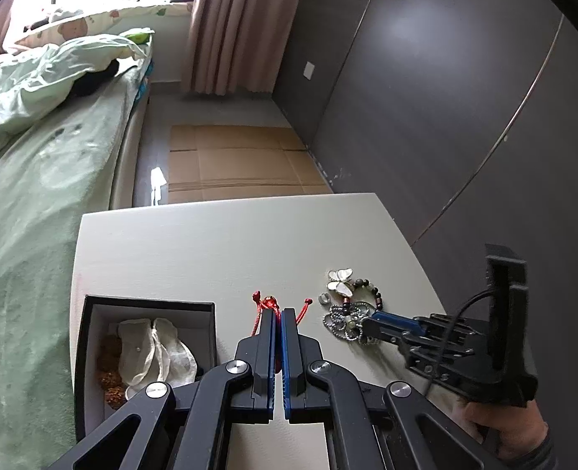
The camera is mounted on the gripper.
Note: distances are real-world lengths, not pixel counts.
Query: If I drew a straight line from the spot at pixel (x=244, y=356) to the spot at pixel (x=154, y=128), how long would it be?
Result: 137.0 cm
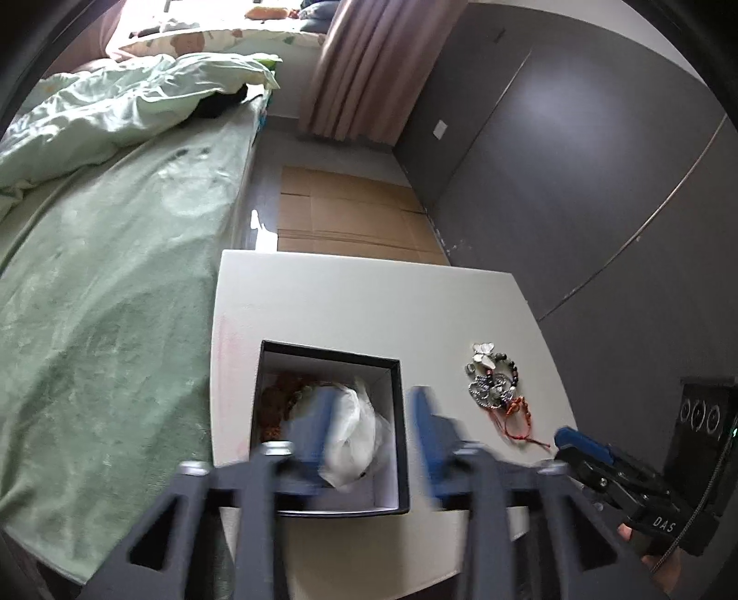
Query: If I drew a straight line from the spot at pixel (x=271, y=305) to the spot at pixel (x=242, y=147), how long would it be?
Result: 41.1 cm
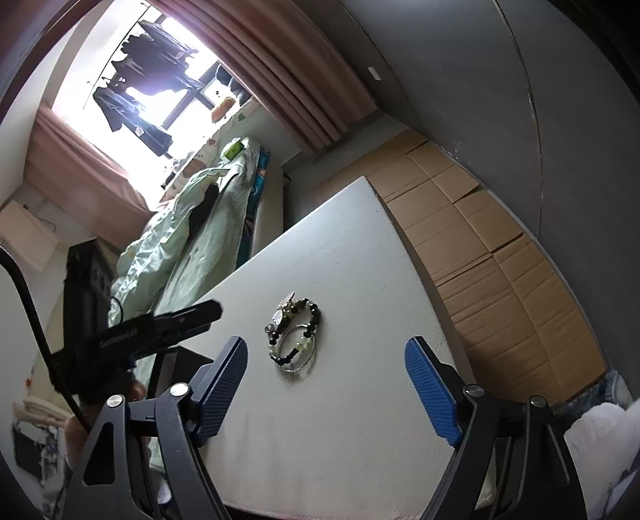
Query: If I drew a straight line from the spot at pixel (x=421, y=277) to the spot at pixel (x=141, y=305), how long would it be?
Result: 101.5 cm
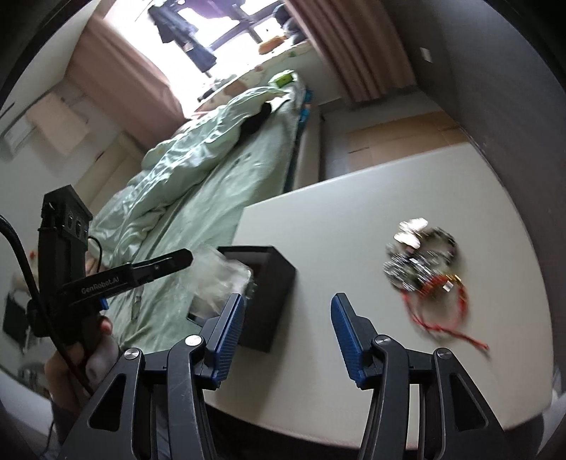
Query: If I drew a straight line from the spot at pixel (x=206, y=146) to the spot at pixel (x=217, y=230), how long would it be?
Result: 46.3 cm
